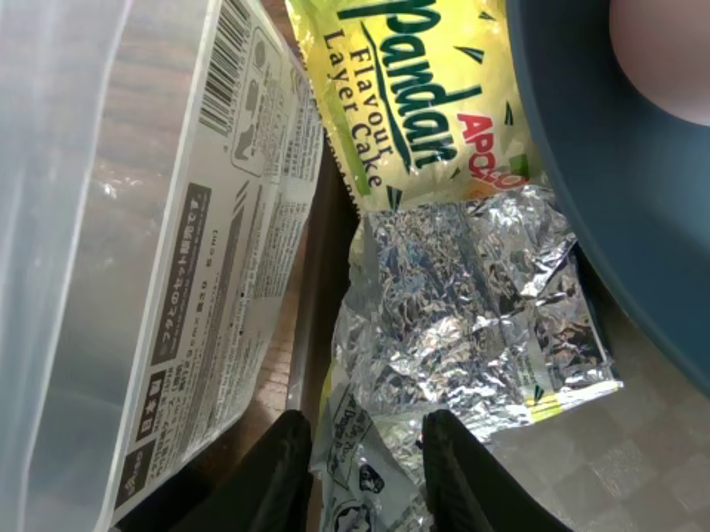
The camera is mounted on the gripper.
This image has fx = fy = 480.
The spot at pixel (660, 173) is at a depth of 4.6 inches.
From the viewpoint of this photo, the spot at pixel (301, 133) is 4.7 inches away.
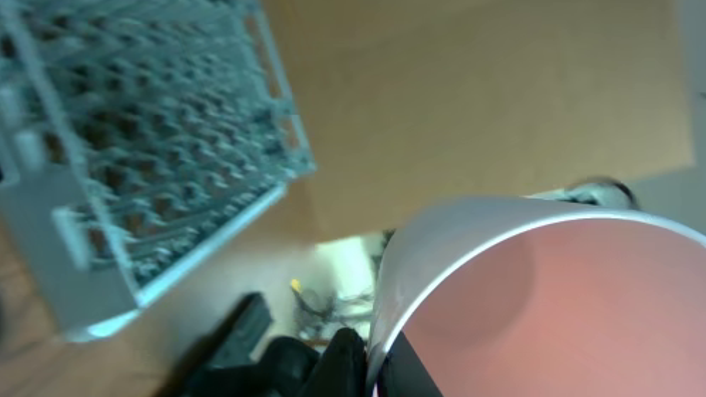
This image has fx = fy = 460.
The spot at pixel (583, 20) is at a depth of 31.8 inches.
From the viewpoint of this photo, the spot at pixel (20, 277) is 16.7 inches away.
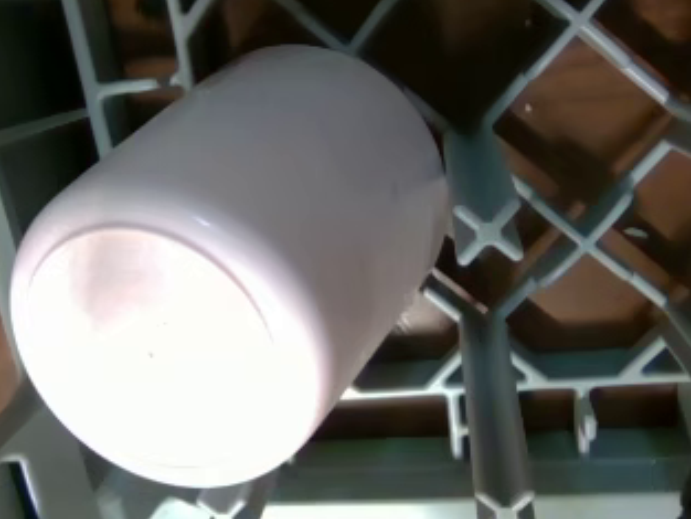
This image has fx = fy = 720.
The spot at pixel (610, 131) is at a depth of 7.7 inches.
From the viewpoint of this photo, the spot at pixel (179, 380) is 4.3 inches away.
